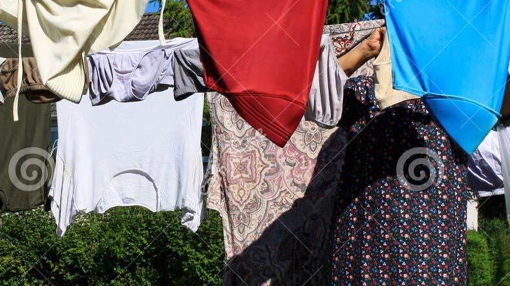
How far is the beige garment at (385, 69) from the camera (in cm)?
425.4
